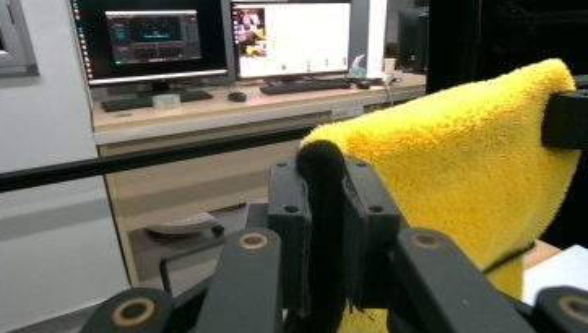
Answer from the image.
1. the camera and the point at x=379, y=8 more than 1100 cm apart?
A. Yes
B. No
B
2. camera to the point at x=203, y=257 distance pls
A. 463 cm
B. 279 cm
C. 768 cm
D. 168 cm
D
3. So how far away from us is the point at x=358, y=221 in this picture?
A. 8 cm
B. 4 cm
C. 2 cm
D. 1 cm
A
4. How far away does the point at x=275, y=28 sit from the point where this was shot?
A. 168 cm
B. 92 cm
C. 559 cm
D. 306 cm
A
5. Give me the direct distance from the point at x=275, y=28 to the point at x=379, y=8.
A. 436 cm
B. 635 cm
A
6. What's the z-distance of the point at x=143, y=244 from the camera?
A. 44 cm
B. 88 cm
C. 177 cm
C
7. How long would a straight line from the point at x=203, y=257 to the point at x=143, y=244 be?
A. 35 cm
B. 107 cm
C. 61 cm
D. 187 cm
A
8. Depth-wise, the point at x=367, y=138 or the point at x=283, y=75: which comes first?
A. the point at x=283, y=75
B. the point at x=367, y=138
B
